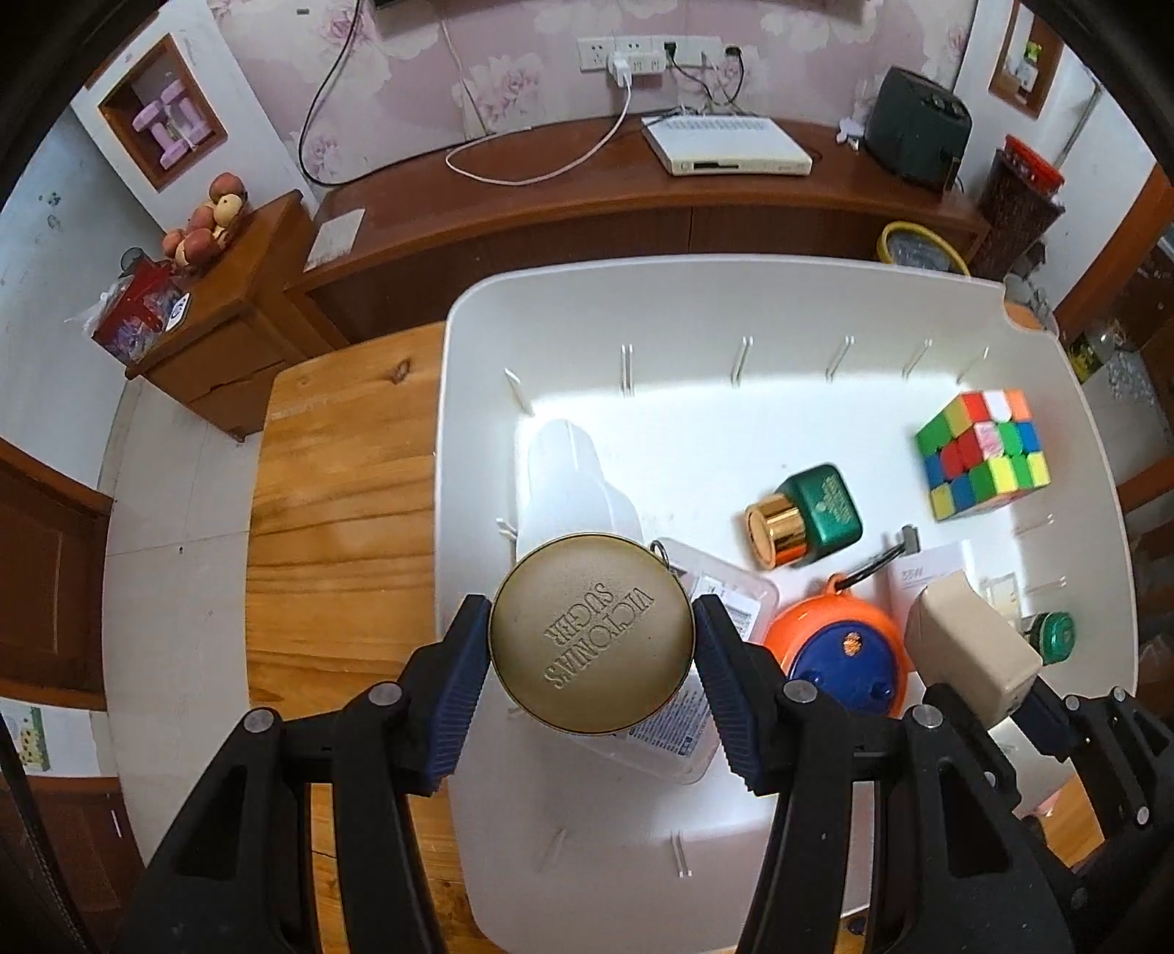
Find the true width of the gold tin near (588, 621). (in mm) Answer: 51 millimetres
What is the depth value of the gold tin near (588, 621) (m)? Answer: 0.105 metres
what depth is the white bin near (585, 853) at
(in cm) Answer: 15.1 centimetres
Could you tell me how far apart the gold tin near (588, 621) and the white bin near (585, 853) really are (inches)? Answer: 5.3 inches
